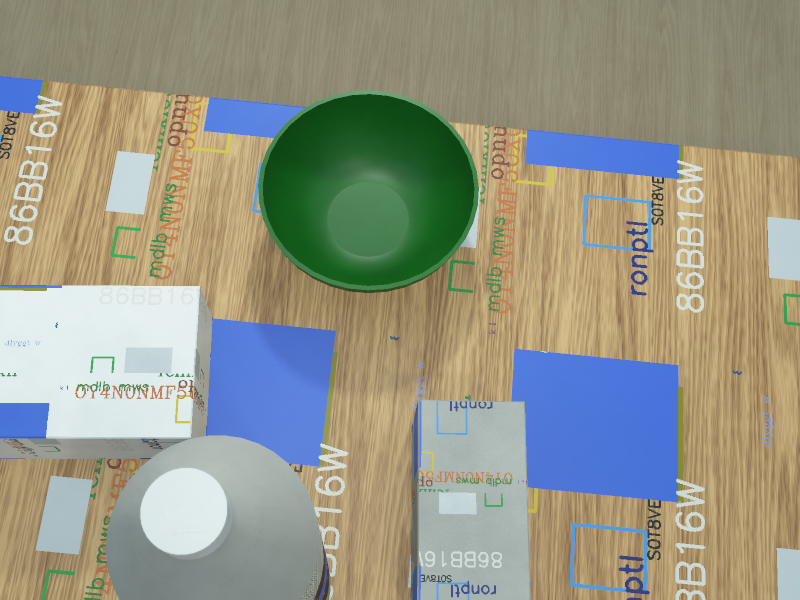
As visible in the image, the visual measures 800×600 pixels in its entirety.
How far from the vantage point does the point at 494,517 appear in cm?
60.4

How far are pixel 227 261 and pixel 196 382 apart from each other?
115mm

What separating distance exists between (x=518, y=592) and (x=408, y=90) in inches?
43.28

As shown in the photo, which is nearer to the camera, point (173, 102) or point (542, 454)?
point (542, 454)

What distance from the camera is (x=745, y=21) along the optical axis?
1.645m

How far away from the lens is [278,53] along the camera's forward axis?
159.3 cm

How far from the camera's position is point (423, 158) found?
74.2cm

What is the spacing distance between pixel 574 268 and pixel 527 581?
0.782 ft

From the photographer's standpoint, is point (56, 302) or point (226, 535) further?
point (56, 302)

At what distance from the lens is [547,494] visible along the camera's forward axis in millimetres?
687

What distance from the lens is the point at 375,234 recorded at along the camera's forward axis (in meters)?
0.740

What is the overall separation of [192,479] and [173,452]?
7.4cm

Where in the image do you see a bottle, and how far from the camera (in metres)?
(216, 527), 0.367 metres

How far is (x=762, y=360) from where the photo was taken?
724 millimetres

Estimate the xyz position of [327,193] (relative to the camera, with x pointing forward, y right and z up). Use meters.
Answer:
(0.748, -0.051, 0.075)

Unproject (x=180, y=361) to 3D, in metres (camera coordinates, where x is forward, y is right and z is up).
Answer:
(0.642, -0.133, -0.037)

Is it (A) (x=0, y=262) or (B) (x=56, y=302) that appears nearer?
(B) (x=56, y=302)

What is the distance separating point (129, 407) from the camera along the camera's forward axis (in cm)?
63.1
